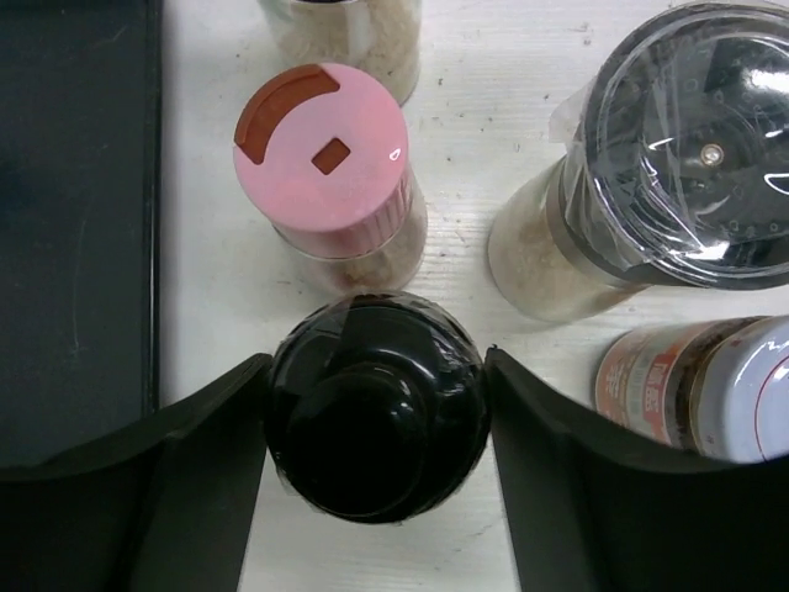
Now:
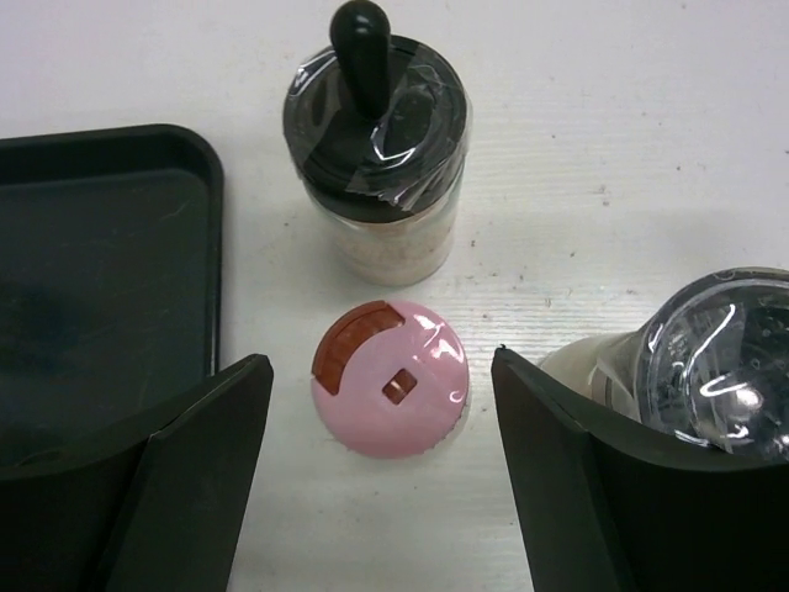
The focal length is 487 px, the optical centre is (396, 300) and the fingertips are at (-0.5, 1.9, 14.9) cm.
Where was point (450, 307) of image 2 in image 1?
[413, 149]
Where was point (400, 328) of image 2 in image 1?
[334, 94]
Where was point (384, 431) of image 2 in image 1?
[314, 204]
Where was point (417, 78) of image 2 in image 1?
out of view
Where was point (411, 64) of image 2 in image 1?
out of view
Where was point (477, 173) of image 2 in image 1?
[449, 5]
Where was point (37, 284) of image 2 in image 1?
out of view
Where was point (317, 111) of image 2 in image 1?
out of view
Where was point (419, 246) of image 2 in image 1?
[373, 53]
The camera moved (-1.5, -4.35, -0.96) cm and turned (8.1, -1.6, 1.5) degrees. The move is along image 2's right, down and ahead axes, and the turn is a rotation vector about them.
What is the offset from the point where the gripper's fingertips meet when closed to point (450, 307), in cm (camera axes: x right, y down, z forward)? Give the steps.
Same point in image 1: (413, 149)
Lens distortion: small
Without the rotation = (413, 149) rotated by (-8.1, 1.6, -1.5) degrees = (423, 221)
Disparity in y = 221 - 307 = -86 px
Pixels from centre = 221 - 300 = -79 px
Depth = (focal length * move down - pixels from centre * move ahead) / disparity = (487 * (-4.35) - (-79) * (-0.96)) / (-86) = (-2118.45 - 75.84) / (-86) = -2194.29 / (-86) = 25.5 cm
Right of the camera = (x - centre x) * depth / focal length = (450 - 396) * 25.5 / 487 = 2.8 cm
Down from the camera = (y - centre y) * depth / focal length = (307 - 300) * 25.5 / 487 = 0.4 cm
From the fingertips = (right, down, depth) - fingertips = (2.8, 0.4, 25.5) - (-0.5, 1.9, 14.9) = (3.3, -1.5, 10.6) cm
Between the fingers? no
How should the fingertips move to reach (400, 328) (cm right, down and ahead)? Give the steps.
Same point in image 1: (334, 94)
Lens distortion: small
Without the rotation = (334, 94) rotated by (-8.1, 1.6, -1.5) degrees = (346, 173)
Disparity in y = 173 - 328 = -155 px
Pixels from centre = 173 - 300 = -127 px
Depth = (focal length * move down - pixels from centre * move ahead) / disparity = (487 * (-4.35) - (-127) * (-0.96)) / (-155) = (-2118.45 - 121.92) / (-155) = -2240.37 / (-155) = 14.5 cm
Right of the camera = (x - centre x) * depth / focal length = (400 - 396) * 14.5 / 487 = 0.1 cm
Down from the camera = (y - centre y) * depth / focal length = (328 - 300) * 14.5 / 487 = 0.8 cm
From the fingertips = (right, down, depth) - fingertips = (0.1, 0.8, 14.5) - (-0.5, 1.9, 14.9) = (0.6, -1.1, -0.4) cm
Between the fingers? maybe
